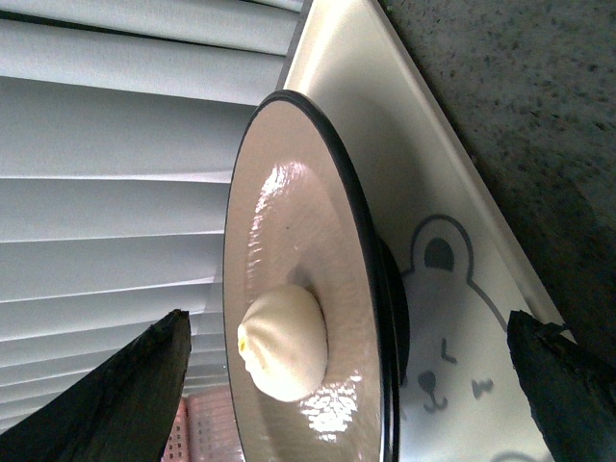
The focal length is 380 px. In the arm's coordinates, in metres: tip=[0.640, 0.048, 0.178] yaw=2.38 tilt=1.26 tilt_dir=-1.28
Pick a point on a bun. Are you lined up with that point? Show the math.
Bun: pixel (285, 342)
Where the gripper would land, going straight down: (371, 318)
Error right in the picture ≈ -0.080 m
Error up in the picture ≈ -0.031 m
Picture right, in the arm's axes = (cos(yaw), sin(yaw)) = (cos(2.38), sin(2.38)) = (-0.724, 0.690)
Picture up, in the arm's axes = (-sin(yaw), cos(yaw)) = (-0.690, -0.724)
Move = error right × picture right + error up × picture up = -0.080 × (-0.724, 0.690) + (-0.031) × (-0.690, -0.724) = (0.079, -0.033) m
Goal = tip + move = (0.640, 0.048) + (0.079, -0.033) = (0.719, 0.015) m
Length of the move = √(0.079² + (-0.033)²) = 0.086 m
Lined up (within 0.02 m)? 0.086 ≥ 0.02, so no
